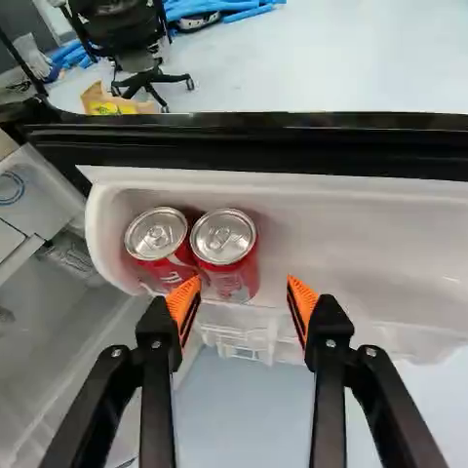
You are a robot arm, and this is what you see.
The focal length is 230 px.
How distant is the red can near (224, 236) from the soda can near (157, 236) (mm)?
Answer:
57
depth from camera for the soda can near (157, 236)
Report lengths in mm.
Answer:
196
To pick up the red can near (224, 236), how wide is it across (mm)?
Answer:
47
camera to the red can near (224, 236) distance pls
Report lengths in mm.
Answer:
191
